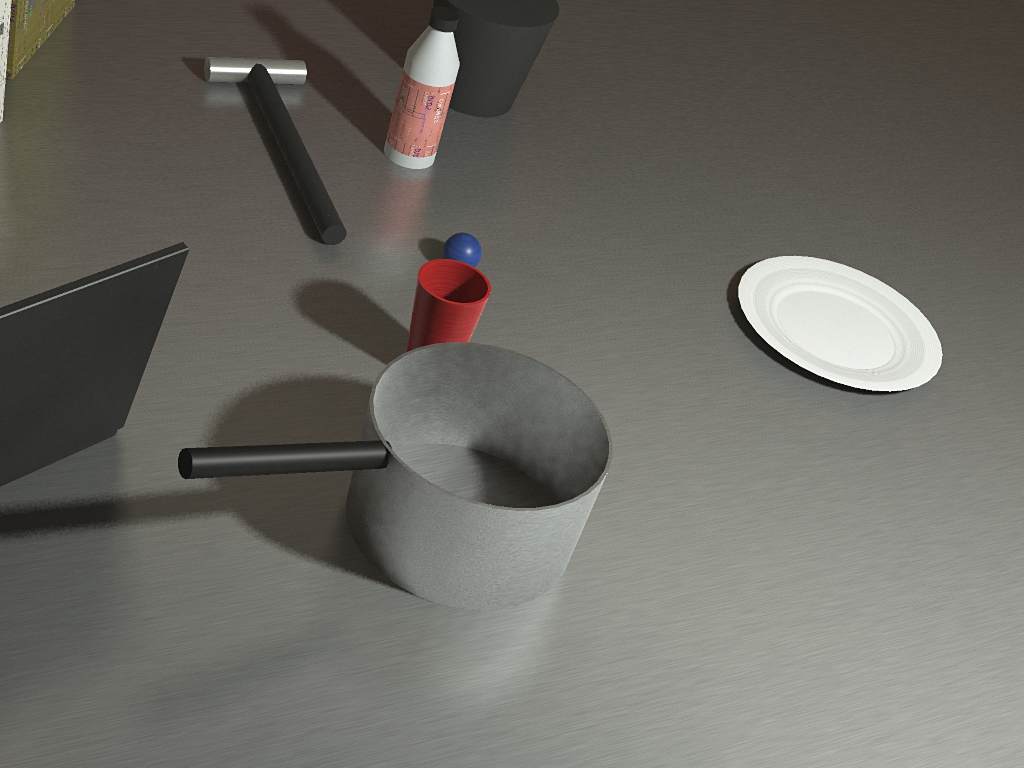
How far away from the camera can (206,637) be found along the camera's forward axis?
122.9cm

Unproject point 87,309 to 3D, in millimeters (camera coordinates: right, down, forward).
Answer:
(-303, -53, 1182)

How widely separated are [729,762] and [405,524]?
30.8 cm

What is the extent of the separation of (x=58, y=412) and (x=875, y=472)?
2.535 ft

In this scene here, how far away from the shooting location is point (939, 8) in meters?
2.543

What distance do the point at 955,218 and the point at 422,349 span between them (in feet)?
3.026

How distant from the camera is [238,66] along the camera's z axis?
1828 mm

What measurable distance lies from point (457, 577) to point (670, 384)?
40.9 centimetres

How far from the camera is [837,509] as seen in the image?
5.039ft

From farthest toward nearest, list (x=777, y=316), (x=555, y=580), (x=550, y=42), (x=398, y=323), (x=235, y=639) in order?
(x=550, y=42)
(x=777, y=316)
(x=398, y=323)
(x=555, y=580)
(x=235, y=639)

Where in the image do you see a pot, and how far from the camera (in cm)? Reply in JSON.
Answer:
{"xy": [469, 450], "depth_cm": 146.1}

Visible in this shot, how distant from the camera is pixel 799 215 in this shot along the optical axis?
6.365 ft

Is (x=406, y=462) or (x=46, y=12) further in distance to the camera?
(x=46, y=12)

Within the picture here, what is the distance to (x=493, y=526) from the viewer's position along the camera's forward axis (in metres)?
1.258

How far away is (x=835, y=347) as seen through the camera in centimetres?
173.7

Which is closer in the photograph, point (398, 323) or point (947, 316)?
point (398, 323)

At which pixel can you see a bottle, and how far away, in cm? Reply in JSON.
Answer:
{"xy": [424, 93], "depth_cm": 174.4}

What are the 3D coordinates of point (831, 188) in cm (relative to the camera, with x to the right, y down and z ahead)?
(38.8, -23.7, 201.1)

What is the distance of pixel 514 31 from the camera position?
183.7 cm
